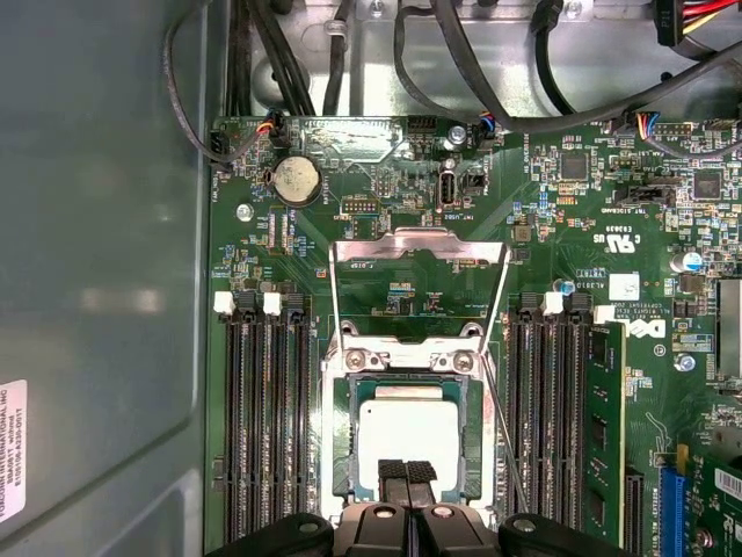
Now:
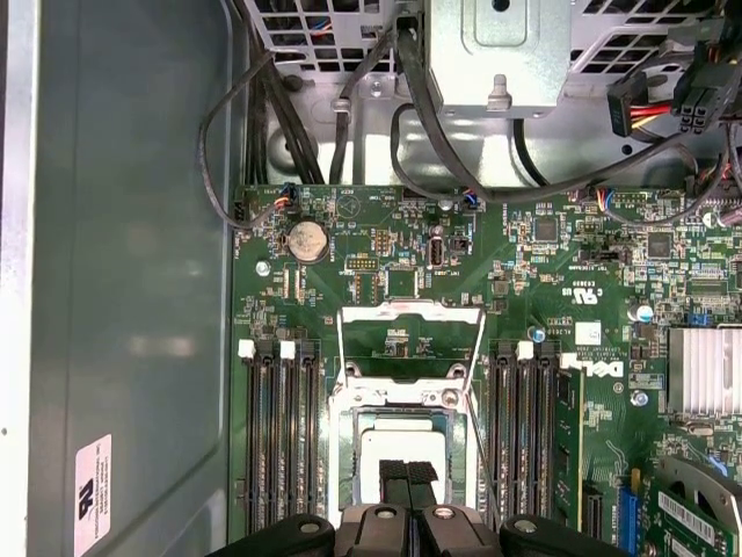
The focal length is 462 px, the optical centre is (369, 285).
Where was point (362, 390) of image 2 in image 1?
[360, 352]
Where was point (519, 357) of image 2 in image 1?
[546, 312]
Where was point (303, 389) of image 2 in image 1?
[291, 352]
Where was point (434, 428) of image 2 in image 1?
[444, 397]
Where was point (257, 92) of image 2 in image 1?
[240, 13]
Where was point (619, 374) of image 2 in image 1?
[661, 334]
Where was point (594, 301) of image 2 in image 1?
[631, 249]
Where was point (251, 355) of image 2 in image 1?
[229, 311]
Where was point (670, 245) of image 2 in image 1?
[720, 184]
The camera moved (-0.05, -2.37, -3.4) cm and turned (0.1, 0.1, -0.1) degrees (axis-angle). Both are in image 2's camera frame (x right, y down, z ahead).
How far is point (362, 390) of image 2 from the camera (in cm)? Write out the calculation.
Same point in image 1: (360, 352)
Lens distortion: small
Corrected for the turn = (360, 352) rotated by (-0.1, -0.1, 0.1) degrees = (359, 353)
Shift in y = 353 - 390 = -37 px
Pixels from centre = 353 - 285 = 68 px
Depth = (focal length * move down - pixels from centre * move ahead) / shift = (462 * (-2.37) - 68 * (-3.4)) / (-37) = (-1094.94 - (-231.2)) / (-37) = -863.74 / (-37) = 23.3 cm
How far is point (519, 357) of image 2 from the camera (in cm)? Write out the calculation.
Same point in image 1: (546, 312)
Lens distortion: small
Corrected for the turn = (546, 312) rotated by (-0.1, -0.1, 0.1) degrees = (545, 313)
Shift in y = 313 - 357 = -44 px
Pixels from centre = 313 - 285 = 28 px
Depth = (focal length * move down - pixels from centre * move ahead) / shift = (462 * (-2.37) - 28 * (-3.4)) / (-44) = (-1094.94 - (-95.2)) / (-44) = -999.74 / (-44) = 22.7 cm
